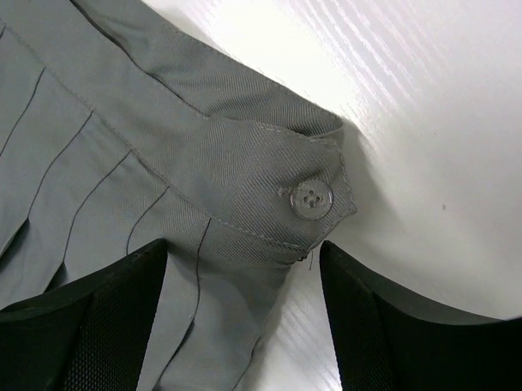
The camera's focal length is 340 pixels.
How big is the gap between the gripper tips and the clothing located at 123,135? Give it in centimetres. ~10 centimeters
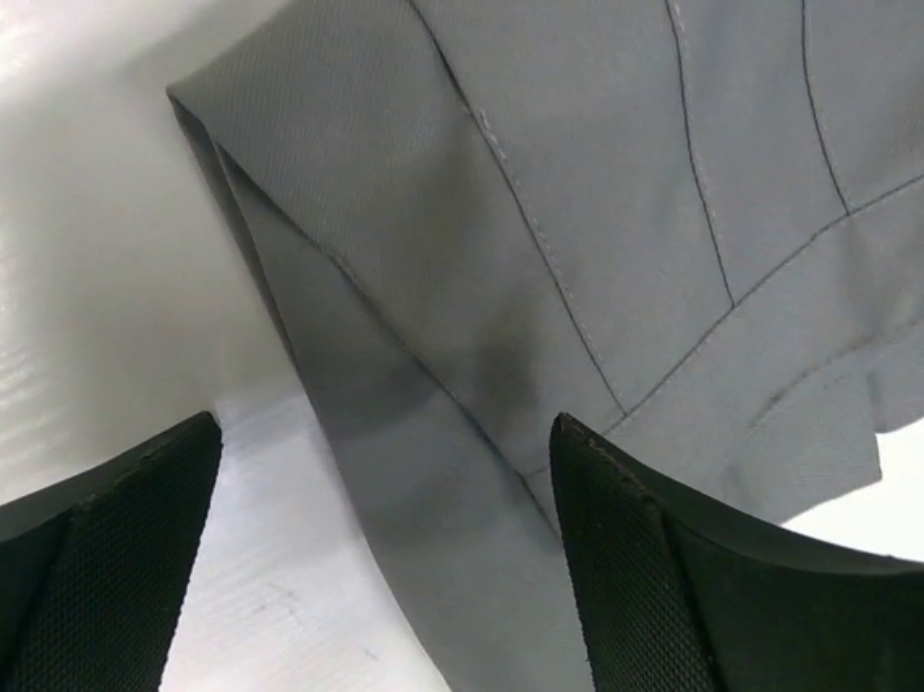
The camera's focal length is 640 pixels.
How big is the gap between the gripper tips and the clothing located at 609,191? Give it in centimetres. ~9 centimeters
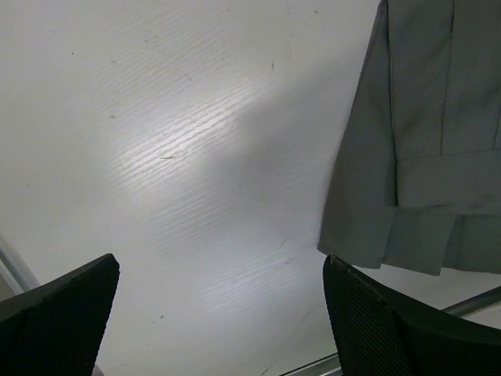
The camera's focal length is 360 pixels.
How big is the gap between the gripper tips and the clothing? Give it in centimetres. ~22 centimeters
